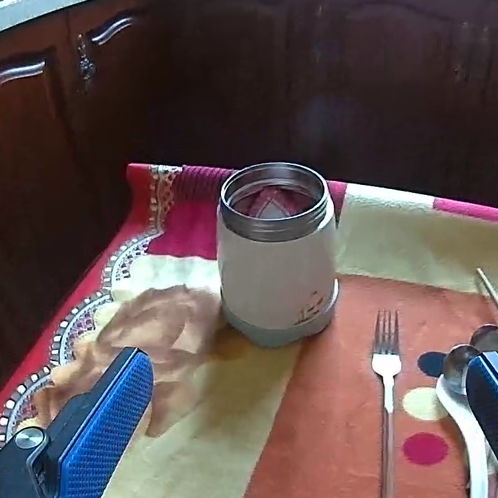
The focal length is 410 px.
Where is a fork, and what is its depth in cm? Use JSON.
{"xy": [386, 337], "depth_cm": 36.1}
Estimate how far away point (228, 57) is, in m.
1.031
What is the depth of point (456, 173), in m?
1.071
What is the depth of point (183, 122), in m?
1.199
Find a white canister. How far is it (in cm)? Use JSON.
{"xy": [278, 265], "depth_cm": 30.1}
